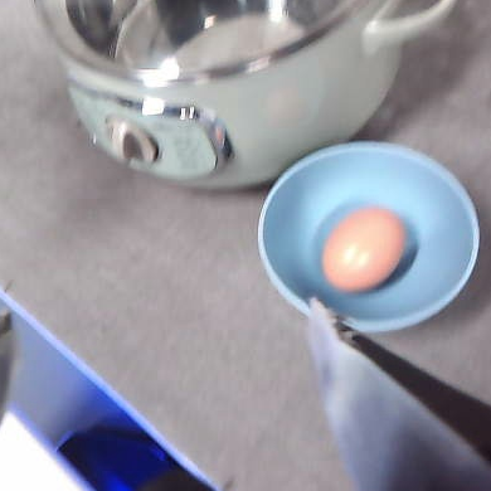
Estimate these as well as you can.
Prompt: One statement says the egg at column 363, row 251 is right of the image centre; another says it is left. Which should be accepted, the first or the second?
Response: the first

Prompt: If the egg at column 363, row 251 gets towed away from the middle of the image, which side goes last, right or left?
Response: left

